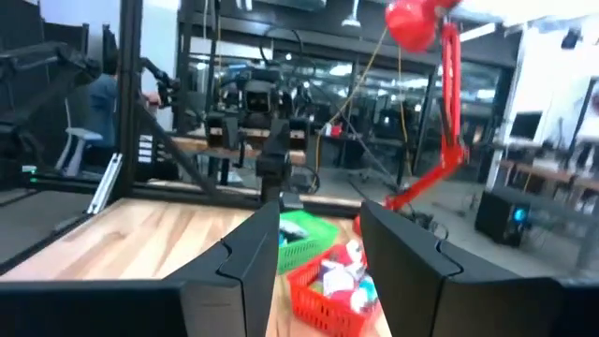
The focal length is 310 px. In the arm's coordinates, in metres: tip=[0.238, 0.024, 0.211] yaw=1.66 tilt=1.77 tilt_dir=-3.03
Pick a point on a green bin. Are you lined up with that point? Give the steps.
Green bin: pixel (298, 252)
Going straight down, the gripper lands: below the image
Offset right in the image: about 0.008 m
Offset up in the image: about 0.381 m
Image right, in the arm's axes = (cos(yaw), sin(yaw)) = (cos(1.66), sin(1.66)) = (-0.089, 0.996)
Image up, in the arm's axes = (-sin(yaw), cos(yaw)) = (-0.996, -0.089)
Move = offset right * image right + offset up * image up = 0.008 * (-0.089, 0.996) + 0.381 * (-0.996, -0.089) = (-0.380, -0.026) m
Goal = tip + move = (0.238, 0.024) + (-0.380, -0.026) = (-0.142, -0.002) m
Length of the move = sqrt((-0.380)^2 + (-0.026)^2) = 0.381 m
Lined up (within 0.02 m)? 0.381 >= 0.02, so no
